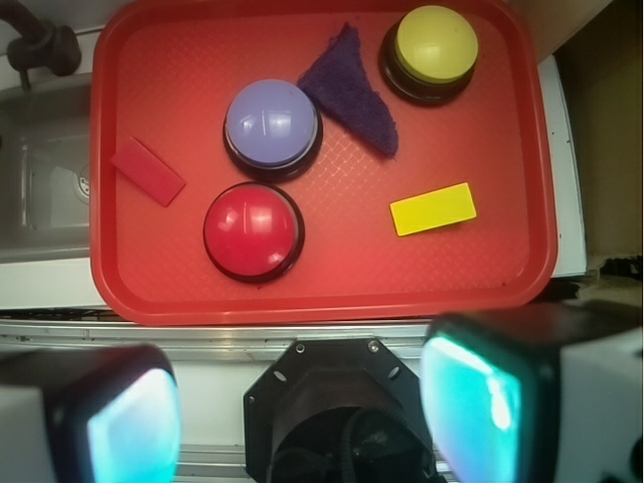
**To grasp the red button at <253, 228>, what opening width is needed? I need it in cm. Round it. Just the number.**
8

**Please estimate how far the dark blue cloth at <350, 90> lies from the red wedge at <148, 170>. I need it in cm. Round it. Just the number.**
19

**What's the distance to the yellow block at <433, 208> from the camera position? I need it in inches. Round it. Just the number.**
11

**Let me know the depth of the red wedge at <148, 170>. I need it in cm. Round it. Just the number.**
28

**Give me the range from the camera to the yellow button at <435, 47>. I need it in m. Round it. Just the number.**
0.27

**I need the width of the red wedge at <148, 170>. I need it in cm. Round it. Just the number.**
3

